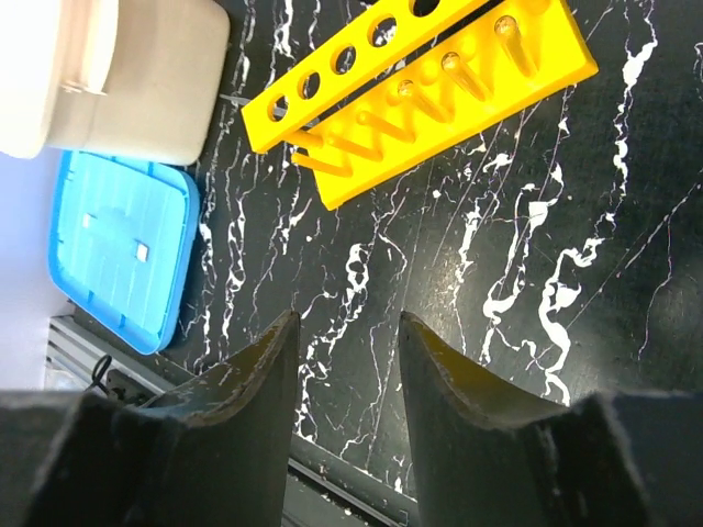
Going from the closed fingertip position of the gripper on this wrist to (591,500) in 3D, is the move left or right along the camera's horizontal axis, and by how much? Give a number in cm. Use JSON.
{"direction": "right", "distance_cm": 2.1}

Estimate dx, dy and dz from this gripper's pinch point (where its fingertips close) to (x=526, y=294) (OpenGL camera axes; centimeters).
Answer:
(12.6, 0.0, -16.3)

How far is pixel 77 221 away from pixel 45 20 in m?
0.384

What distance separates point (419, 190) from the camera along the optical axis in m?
0.358

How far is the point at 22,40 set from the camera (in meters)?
0.342

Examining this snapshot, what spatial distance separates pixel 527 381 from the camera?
0.313 meters

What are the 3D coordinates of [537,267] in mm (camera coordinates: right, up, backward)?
(131, 1, -308)

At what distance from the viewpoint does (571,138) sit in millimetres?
295

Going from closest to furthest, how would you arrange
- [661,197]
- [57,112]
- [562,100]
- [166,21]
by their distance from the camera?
[661,197] → [562,100] → [57,112] → [166,21]

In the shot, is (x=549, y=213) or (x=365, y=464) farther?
(x=365, y=464)

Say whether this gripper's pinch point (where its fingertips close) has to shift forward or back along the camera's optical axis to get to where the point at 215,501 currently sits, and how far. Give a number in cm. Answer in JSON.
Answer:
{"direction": "back", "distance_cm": 8.7}

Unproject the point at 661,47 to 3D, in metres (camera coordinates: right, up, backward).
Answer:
(0.192, 0.139, -0.267)

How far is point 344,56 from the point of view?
0.397m

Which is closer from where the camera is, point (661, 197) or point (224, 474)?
point (224, 474)

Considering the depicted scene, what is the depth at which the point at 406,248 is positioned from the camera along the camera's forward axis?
1.197 ft

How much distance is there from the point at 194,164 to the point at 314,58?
27.2 centimetres

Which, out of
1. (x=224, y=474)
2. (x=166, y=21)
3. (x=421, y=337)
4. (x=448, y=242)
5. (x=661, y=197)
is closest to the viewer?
(x=224, y=474)

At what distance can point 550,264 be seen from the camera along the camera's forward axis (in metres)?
0.303

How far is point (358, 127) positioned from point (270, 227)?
0.471ft

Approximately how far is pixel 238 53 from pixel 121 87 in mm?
133

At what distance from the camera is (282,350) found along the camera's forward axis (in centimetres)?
10.9

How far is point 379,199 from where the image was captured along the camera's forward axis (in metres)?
0.379

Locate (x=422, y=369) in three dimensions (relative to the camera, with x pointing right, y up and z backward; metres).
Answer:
(0.015, -0.023, -0.099)

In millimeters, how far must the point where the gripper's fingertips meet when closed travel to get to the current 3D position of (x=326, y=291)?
263

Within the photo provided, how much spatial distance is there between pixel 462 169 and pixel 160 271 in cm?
39.6

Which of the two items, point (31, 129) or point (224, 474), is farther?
point (31, 129)

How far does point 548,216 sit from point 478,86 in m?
0.103
